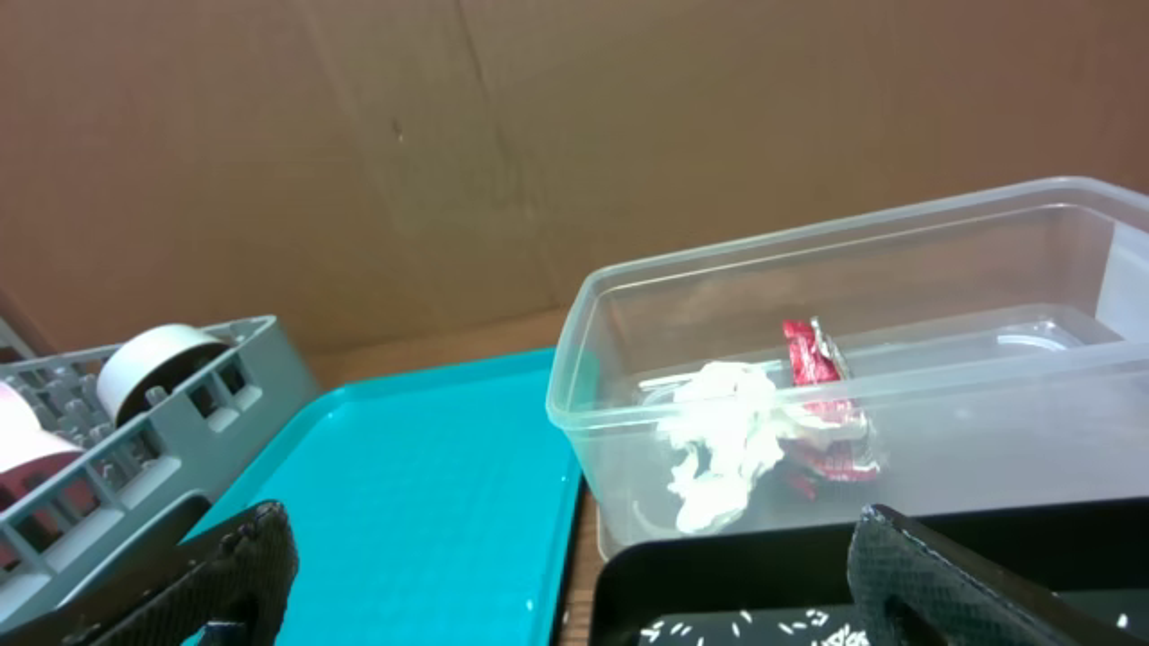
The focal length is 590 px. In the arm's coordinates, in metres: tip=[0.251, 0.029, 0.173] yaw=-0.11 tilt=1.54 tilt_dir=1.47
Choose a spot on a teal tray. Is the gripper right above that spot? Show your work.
Teal tray: pixel (421, 467)
Where the gripper would land: below the picture
Gap right in the picture ≈ -0.174 m
Gap up in the picture ≈ 0.283 m
Picture right, in the arm's axes = (cos(yaw), sin(yaw)) = (cos(-0.11), sin(-0.11)) = (0.994, -0.110)
Picture up, in the arm's axes = (-sin(yaw), cos(yaw)) = (0.110, 0.994)
Move = gap right · picture right + gap up · picture up = -0.174 · (0.994, -0.110) + 0.283 · (0.110, 0.994) = (-0.142, 0.300) m
New position = tip + move = (0.251, 0.029) + (-0.142, 0.300) = (0.109, 0.329) m
Distance to move = √((-0.142)² + 0.300²) = 0.332 m
Lined up (within 0.02 m)? 0.332 ≥ 0.02, so no
